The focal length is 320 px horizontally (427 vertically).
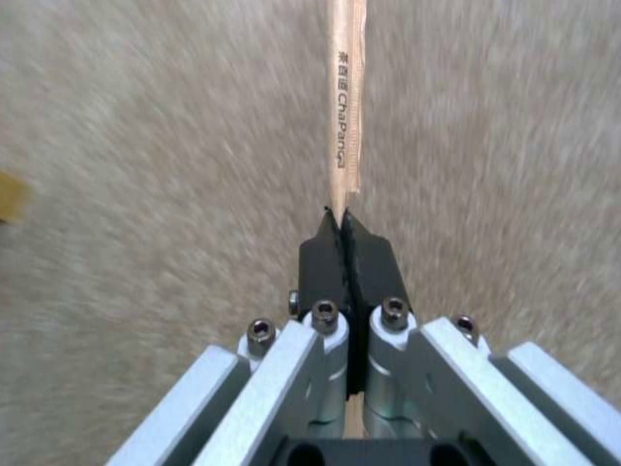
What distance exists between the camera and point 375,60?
20.0 cm

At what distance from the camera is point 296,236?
182mm

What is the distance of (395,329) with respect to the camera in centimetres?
8.9

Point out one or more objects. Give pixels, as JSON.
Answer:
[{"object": "thin wooden stick", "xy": [346, 96]}]

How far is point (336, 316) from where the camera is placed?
91 millimetres

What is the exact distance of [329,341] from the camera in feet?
0.29

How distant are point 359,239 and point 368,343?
3.5cm

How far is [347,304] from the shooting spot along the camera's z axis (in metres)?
0.10

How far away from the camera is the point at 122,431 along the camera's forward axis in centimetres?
17.4

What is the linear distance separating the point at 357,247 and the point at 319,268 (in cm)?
1.6

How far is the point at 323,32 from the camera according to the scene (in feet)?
0.72

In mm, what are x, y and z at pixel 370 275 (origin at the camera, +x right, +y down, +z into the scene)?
(20, 11, 106)

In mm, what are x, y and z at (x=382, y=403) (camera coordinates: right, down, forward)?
(22, 38, 95)
